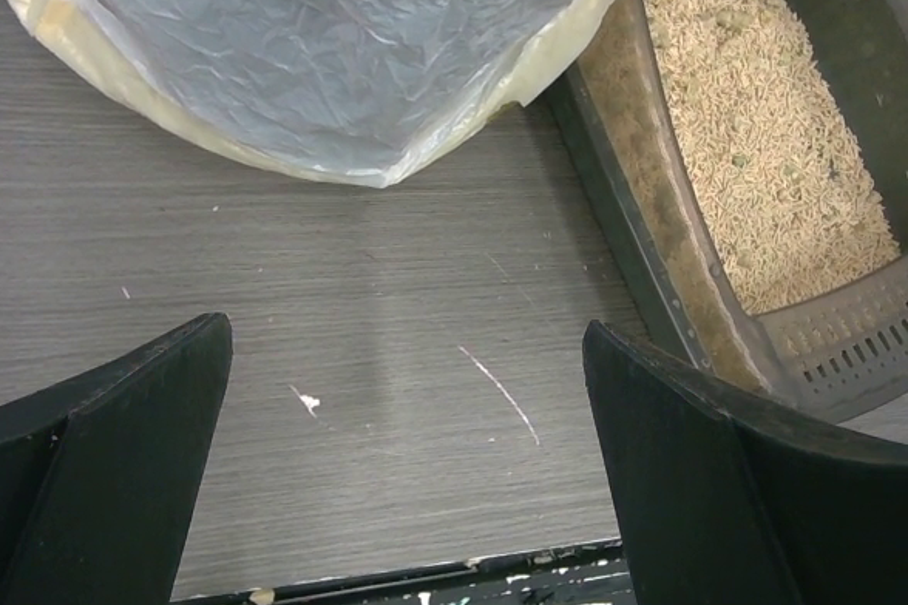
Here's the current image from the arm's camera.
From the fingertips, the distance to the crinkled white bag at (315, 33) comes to 10.5 cm.
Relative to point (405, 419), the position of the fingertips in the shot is higher.
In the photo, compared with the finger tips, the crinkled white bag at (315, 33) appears higher.
